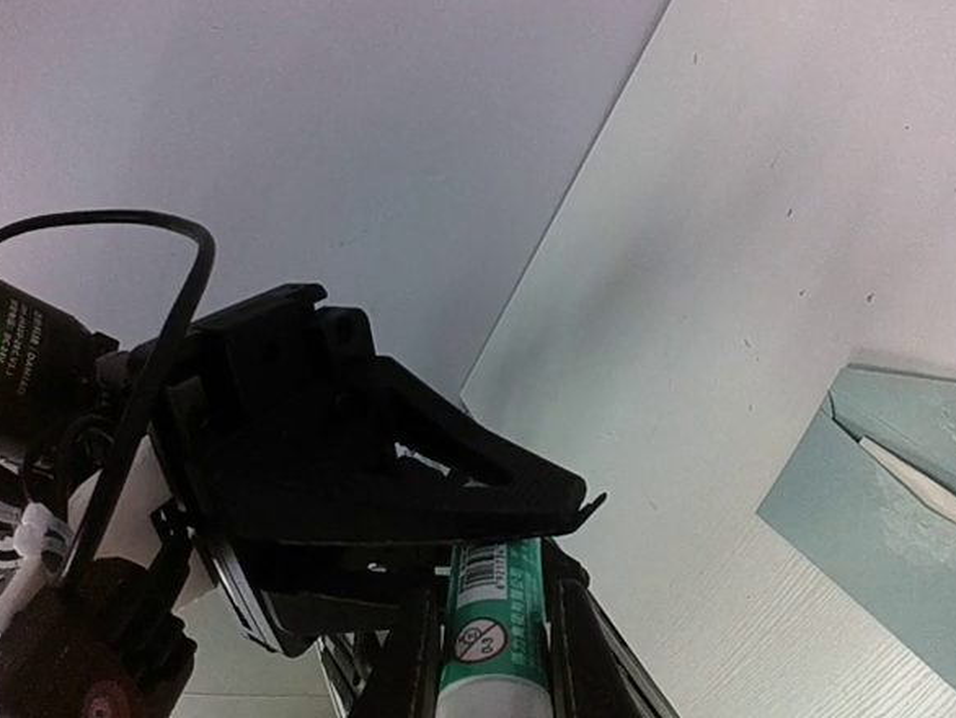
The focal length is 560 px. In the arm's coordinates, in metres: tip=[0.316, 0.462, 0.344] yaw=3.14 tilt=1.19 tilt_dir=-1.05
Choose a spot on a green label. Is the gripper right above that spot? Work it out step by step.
Green label: pixel (498, 632)
Spot straight below the gripper: (495, 613)
Offset right in the picture ≈ 0.007 m
Offset up in the picture ≈ -0.003 m
Picture right, in the arm's axes = (cos(yaw), sin(yaw)) = (cos(3.14), sin(3.14)) = (-1.000, 0.002)
Picture up, in the arm's axes = (-sin(yaw), cos(yaw)) = (-0.002, -1.000)
Move = offset right × picture right + offset up × picture up = 0.007 × (-1.000, 0.002) + (-0.003) × (-0.002, -1.000) = (-0.007, 0.003) m
Target = tip + move = (0.316, 0.462) + (-0.007, 0.003) = (0.309, 0.465) m
Length of the move = √((-0.007)² + 0.003²) = 0.008 m
Lined up (within 0.02 m)? 0.008 < 0.02, so yes
